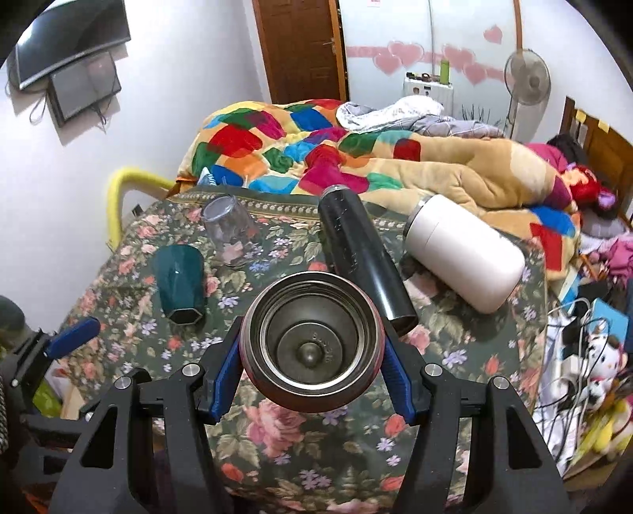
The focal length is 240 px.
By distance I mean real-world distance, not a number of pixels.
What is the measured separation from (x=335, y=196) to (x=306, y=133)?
2.122 feet

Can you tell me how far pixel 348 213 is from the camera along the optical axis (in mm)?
273

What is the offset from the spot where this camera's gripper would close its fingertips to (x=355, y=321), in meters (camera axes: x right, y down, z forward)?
(0.015, -0.016, -0.047)

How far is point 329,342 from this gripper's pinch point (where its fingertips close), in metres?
0.048

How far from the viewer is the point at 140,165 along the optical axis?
110.1 centimetres

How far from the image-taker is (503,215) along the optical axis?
1.403 feet

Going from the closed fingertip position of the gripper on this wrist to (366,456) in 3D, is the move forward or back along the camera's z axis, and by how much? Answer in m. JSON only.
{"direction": "forward", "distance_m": 0.034}

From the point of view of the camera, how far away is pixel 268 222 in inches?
14.94

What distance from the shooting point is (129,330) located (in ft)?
1.124

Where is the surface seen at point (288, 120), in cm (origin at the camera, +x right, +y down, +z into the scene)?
(-7.5, -53.3, 81.3)

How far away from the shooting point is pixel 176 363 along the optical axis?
0.247 m

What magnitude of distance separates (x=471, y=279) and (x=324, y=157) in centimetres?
49.0

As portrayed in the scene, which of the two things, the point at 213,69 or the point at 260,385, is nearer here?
the point at 260,385

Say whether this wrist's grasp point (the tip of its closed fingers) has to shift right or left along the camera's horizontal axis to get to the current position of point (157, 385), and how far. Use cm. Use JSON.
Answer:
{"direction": "left", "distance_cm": 5.2}

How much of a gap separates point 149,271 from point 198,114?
65.65 inches

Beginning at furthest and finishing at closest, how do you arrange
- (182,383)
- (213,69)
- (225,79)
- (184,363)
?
(225,79) > (213,69) > (184,363) > (182,383)

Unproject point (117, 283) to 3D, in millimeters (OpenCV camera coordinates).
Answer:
(-392, 45, 388)

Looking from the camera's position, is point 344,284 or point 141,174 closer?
point 344,284

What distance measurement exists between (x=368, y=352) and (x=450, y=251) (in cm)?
19.1

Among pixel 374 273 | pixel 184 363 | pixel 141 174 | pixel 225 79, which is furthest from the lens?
pixel 225 79

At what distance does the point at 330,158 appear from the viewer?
1.915 feet

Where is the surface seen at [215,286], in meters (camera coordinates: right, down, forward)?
(-0.128, 0.033, 0.317)

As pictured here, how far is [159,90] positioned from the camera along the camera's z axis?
3.443ft

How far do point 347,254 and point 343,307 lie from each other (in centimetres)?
16.1

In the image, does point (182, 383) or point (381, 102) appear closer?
point (182, 383)

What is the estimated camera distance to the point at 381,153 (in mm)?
636

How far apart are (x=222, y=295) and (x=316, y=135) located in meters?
0.671
